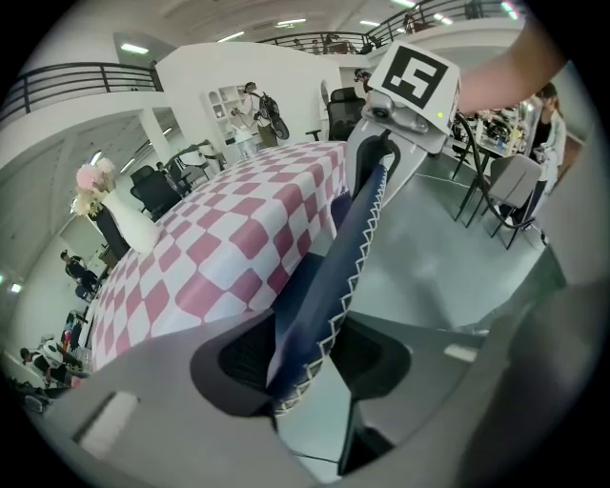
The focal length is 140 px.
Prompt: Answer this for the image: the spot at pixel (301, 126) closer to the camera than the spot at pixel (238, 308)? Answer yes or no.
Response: No

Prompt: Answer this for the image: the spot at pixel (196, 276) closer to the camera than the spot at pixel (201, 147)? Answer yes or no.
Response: Yes

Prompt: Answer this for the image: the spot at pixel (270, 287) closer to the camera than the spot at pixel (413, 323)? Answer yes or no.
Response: Yes

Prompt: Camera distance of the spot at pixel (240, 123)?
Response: Along the camera's viewing axis, the spot at pixel (240, 123) is 238.6 centimeters out.

